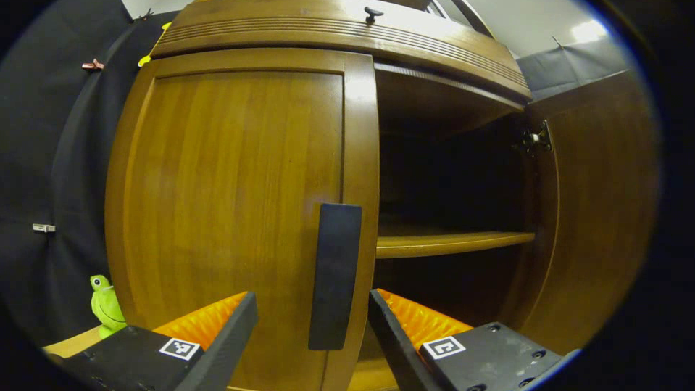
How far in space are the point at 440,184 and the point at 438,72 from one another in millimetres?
375

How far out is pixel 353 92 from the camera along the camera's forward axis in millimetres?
203

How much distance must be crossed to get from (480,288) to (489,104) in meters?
0.365

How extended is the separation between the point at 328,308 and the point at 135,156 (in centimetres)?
23.7

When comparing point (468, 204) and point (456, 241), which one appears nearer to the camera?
point (456, 241)

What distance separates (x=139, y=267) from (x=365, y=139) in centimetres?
26.2

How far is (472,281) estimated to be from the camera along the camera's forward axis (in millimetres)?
393

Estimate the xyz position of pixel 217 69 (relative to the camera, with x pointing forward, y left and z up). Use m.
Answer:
(0.175, 0.127, 0.147)

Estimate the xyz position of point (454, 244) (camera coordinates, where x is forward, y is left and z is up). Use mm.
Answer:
(217, -112, -57)

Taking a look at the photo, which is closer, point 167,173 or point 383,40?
point 167,173

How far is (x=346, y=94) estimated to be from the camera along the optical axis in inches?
7.91

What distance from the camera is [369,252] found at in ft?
0.635

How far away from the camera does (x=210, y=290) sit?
166 millimetres

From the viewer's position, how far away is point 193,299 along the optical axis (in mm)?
161

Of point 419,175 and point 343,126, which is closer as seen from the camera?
point 343,126

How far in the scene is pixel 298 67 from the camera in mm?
193

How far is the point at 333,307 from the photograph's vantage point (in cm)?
15.3

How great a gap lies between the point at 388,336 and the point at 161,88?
31.0 cm

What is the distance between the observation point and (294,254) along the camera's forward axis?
0.183 meters

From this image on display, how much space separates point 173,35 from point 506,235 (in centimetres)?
52.2

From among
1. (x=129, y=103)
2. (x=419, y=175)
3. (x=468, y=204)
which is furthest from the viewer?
(x=419, y=175)

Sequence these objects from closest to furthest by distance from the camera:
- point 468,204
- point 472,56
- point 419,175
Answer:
point 472,56 → point 468,204 → point 419,175

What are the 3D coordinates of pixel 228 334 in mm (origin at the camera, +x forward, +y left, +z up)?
(84, 55, -80)
